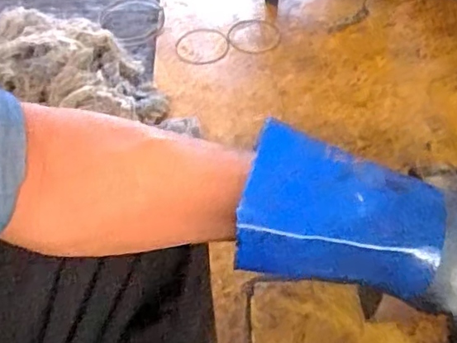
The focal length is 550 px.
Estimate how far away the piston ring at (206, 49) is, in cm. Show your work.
Opposite edges: (174, 46), (230, 46)
Actual size: about 13.3 cm
Size in the image = 230 - 174 = 56 px
Depth = focal length * actual size / size in the image = 550 * 13.3 / 56 = 130.6 cm
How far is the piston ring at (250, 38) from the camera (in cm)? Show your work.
Opposite edges: (226, 38), (280, 34)
Actual size: about 12.9 cm
Size in the image = sqrt((280 - 226)^2 + (38 - 34)^2) = 54 px
Depth = focal length * actual size / size in the image = 550 * 12.9 / 54 = 131.4 cm
